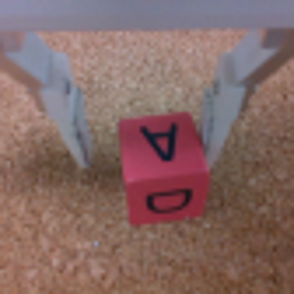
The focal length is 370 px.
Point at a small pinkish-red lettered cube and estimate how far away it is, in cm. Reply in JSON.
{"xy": [166, 169], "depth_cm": 16.5}
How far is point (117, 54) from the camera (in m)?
0.253
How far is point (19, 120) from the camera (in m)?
0.215
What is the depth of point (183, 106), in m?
0.220
